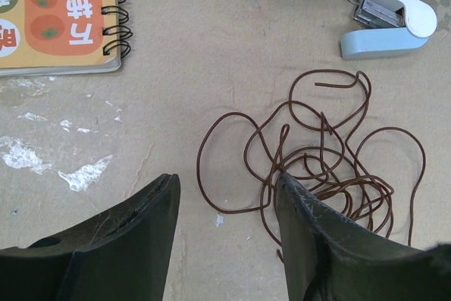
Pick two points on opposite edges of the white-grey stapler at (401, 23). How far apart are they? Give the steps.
Actual span ≈ 5.7 cm
Opposite edges: (354, 17), (435, 28)
Apparent span = √((435 - 354)² + (28 - 17)²) = 82 px
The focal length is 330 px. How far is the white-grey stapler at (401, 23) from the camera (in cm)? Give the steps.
Depth = focal length × actual span / apparent span = 330 × 5.7 / 82 = 22.9 cm
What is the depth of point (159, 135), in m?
0.21
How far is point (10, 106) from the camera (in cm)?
18.9
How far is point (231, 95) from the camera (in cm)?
22.0
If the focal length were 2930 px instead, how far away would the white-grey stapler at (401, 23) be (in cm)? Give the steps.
Depth = focal length × actual span / apparent span = 2930 × 5.7 / 82 = 203.7 cm
